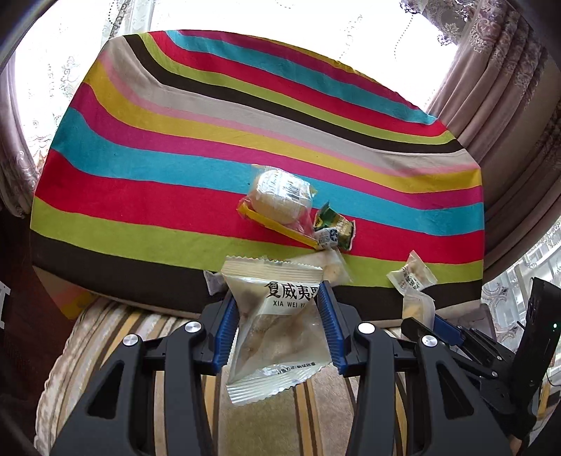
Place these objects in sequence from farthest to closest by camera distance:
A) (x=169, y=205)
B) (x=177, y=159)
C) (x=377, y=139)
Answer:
1. (x=377, y=139)
2. (x=177, y=159)
3. (x=169, y=205)

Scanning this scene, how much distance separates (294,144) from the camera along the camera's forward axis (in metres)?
0.38

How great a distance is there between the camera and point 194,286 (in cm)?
19.2

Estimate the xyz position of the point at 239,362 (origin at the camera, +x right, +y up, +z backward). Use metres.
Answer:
(-0.022, -0.068, -0.098)

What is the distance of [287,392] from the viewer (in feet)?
0.41

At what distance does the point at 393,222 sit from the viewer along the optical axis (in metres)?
0.34

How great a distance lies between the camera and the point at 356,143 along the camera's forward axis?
45.8cm

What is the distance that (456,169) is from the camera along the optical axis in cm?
39.1

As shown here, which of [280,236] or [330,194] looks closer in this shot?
[280,236]

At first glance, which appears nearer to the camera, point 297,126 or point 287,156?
point 287,156

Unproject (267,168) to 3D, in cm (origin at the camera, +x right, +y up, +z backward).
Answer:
(-1.7, 8.1, -26.1)

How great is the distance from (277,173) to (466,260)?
449 millimetres

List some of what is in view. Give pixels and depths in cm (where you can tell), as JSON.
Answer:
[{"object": "striped cloth", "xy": [245, 147], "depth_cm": 33.1}, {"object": "translucent nut packet", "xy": [277, 326], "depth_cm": 10.0}, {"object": "white packet", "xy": [412, 277], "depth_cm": 26.3}, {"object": "striped cushion", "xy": [149, 322], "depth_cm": 15.7}, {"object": "green packet", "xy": [339, 227]}, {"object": "clear bag", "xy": [281, 203]}]

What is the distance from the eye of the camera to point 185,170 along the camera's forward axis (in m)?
0.27

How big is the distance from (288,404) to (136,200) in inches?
10.38

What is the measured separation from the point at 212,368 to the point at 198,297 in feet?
0.45

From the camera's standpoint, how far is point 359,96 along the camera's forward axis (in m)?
0.50
